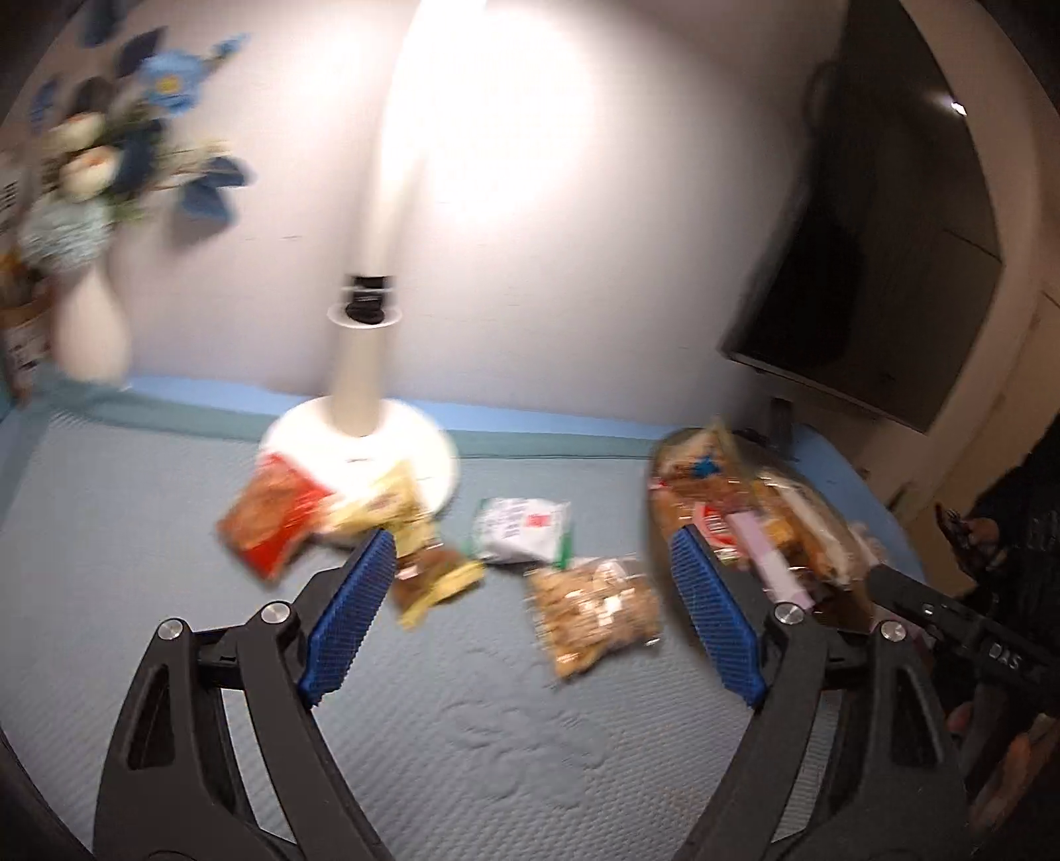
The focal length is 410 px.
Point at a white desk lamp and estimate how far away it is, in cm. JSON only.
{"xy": [362, 371], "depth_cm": 28.6}
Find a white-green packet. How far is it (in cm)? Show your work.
Position in the image: (524, 530)
Opposite edges: (472, 531), (572, 532)
Size in pixels = √((572 - 472)² + (532 - 531)²) = 100 px
True size ≈ 7.0 cm
Depth = focal length × true size / size in pixels = 410 × 7.0 / 100 = 28.7 cm
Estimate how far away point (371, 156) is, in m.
0.260
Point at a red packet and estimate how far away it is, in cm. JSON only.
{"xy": [269, 517], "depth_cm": 20.0}
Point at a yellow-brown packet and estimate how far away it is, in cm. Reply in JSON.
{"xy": [431, 577], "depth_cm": 22.6}
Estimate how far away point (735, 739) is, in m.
0.192
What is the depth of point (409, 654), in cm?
19.7
